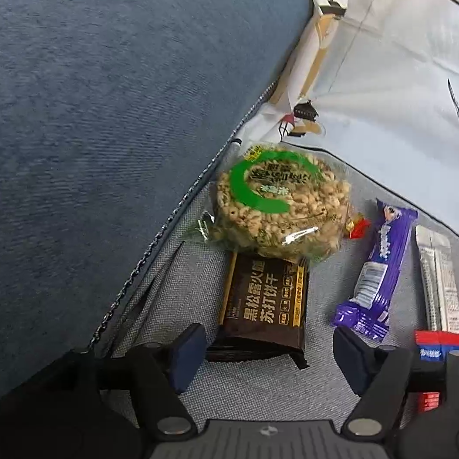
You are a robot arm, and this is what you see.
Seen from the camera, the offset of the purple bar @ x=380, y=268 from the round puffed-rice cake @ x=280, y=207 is 6.7 centimetres right, 3.5 centimetres down and 2.6 centimetres forward.
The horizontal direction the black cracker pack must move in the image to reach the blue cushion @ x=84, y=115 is left.
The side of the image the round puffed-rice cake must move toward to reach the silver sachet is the right.
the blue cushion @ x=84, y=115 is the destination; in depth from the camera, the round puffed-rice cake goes closer
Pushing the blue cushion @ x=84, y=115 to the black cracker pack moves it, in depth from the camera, farther
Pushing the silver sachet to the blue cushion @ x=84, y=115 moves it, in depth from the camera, closer
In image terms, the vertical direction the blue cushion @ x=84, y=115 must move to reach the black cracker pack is down.
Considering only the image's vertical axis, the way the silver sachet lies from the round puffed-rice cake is down.
